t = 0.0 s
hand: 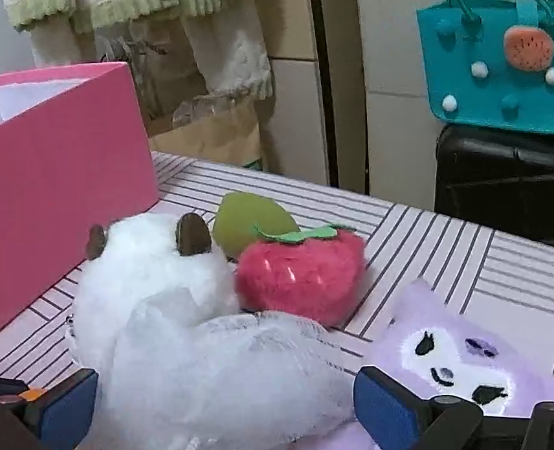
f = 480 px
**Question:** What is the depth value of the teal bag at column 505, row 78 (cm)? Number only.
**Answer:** 65.3

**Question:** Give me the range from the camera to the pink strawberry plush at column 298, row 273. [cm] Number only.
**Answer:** 21.3

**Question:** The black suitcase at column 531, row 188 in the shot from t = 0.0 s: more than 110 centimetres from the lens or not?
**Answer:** no

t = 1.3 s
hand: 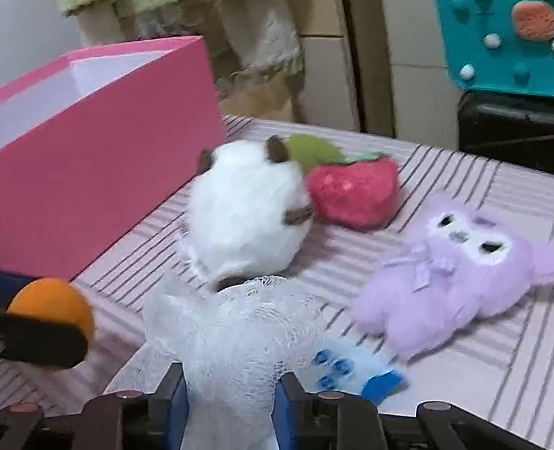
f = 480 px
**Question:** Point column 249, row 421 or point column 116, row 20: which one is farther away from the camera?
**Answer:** point column 116, row 20

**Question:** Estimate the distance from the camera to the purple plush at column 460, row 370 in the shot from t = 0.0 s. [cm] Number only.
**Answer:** 15.1

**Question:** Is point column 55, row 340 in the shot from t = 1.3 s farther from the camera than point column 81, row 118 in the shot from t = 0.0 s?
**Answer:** no

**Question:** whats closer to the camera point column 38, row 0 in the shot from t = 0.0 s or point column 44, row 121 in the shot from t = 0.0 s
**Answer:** point column 44, row 121 in the shot from t = 0.0 s

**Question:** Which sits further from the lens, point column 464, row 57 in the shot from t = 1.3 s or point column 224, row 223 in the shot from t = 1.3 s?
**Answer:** point column 464, row 57 in the shot from t = 1.3 s

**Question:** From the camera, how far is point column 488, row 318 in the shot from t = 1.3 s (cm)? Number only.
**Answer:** 22.6

